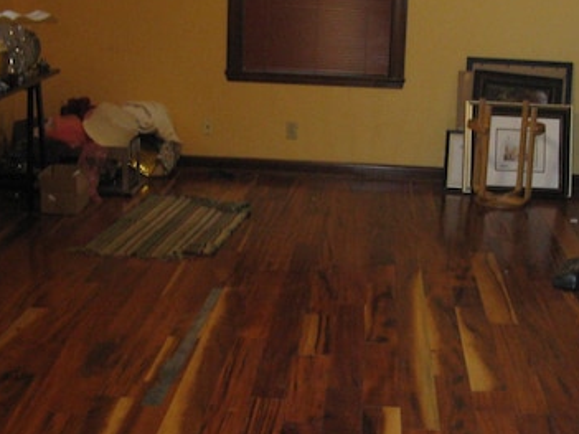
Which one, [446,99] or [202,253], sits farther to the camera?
[446,99]

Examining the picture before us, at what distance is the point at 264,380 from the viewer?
3.98 meters

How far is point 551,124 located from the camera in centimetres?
715

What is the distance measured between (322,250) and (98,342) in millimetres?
1716

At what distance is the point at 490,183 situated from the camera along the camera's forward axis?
23.3 ft

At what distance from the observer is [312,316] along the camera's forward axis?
185 inches

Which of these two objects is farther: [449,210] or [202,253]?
[449,210]

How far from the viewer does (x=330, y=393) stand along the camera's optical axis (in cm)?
388

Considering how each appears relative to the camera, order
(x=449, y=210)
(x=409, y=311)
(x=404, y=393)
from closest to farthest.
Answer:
1. (x=404, y=393)
2. (x=409, y=311)
3. (x=449, y=210)

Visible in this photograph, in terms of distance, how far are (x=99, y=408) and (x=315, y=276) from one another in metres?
1.76

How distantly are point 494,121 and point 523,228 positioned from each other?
0.97 metres

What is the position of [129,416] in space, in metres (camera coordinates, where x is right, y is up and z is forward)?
(-0.51, -0.64, 3.66)

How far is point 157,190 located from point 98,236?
47.3 inches

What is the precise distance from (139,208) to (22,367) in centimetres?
248

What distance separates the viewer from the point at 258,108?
7591 mm

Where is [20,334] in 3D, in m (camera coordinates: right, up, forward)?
(-1.02, -0.45, 4.38)

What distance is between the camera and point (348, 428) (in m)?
3.59

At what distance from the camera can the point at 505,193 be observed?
22.9 feet

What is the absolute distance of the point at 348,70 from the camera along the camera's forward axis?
7.48m

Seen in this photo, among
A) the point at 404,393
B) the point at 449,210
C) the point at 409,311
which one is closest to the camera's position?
the point at 404,393

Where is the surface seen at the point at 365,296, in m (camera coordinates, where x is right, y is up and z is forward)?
(0.34, -0.35, 4.99)

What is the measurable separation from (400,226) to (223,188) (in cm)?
133
